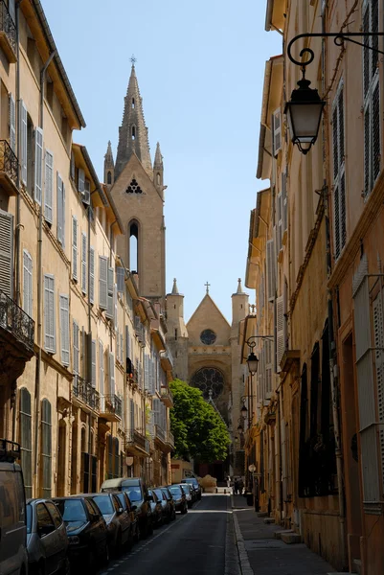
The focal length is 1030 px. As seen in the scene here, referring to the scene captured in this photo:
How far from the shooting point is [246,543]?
77.7 ft

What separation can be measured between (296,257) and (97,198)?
14.0m

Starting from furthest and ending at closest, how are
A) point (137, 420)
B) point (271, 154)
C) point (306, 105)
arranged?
point (137, 420) → point (271, 154) → point (306, 105)

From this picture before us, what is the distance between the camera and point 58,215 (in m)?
28.1

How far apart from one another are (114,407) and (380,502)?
2960cm

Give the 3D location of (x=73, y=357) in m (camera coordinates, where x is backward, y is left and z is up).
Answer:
(-31.16, 3.60, -2.13)

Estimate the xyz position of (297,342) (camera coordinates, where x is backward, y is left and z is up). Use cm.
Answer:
(-2408, -247, -129)

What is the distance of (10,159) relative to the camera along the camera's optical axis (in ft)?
69.6

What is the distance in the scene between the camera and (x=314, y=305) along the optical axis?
18578mm

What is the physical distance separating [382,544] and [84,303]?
23.7m

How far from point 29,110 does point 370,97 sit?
572 inches

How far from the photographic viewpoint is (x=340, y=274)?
45.9 feet

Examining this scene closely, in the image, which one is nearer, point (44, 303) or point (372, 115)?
point (372, 115)

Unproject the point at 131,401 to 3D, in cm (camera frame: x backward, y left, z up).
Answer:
(-5112, 300, -564)

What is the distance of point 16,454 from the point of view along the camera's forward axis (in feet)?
36.5

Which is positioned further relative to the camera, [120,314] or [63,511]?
[120,314]

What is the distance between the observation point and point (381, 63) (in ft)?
32.9

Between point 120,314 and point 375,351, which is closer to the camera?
point 375,351

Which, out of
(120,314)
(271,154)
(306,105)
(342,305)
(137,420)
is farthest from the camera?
(137,420)

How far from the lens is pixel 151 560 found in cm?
2039

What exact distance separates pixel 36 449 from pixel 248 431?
144 ft

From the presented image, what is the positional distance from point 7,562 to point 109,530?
33.9ft

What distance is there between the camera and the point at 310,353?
19547 millimetres
